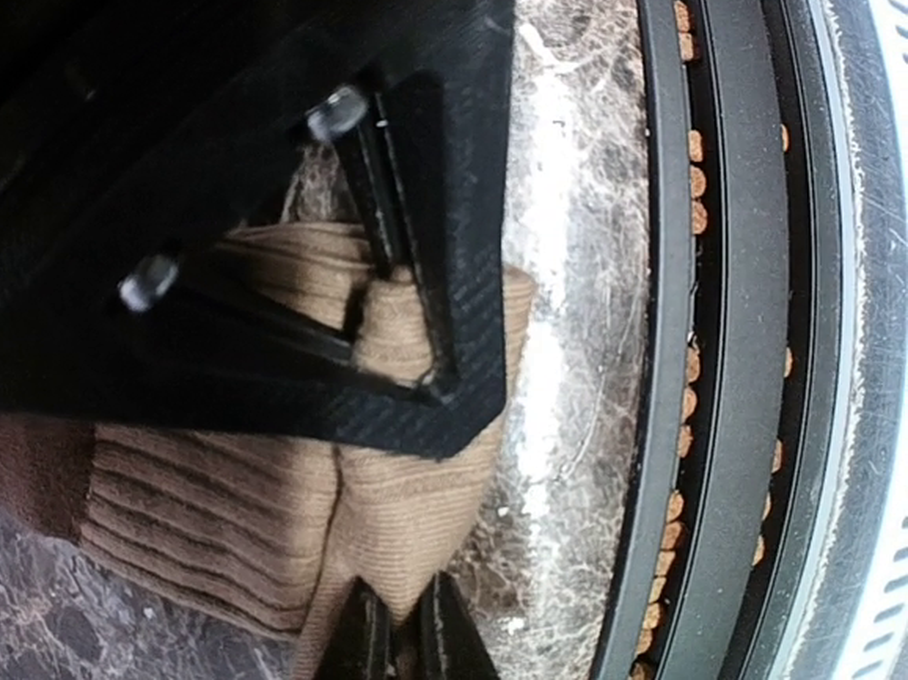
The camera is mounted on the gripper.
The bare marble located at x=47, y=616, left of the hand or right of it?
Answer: Left
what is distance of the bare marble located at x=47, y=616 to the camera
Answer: 104 millimeters
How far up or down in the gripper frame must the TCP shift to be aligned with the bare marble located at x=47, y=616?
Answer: Down 32 millimeters
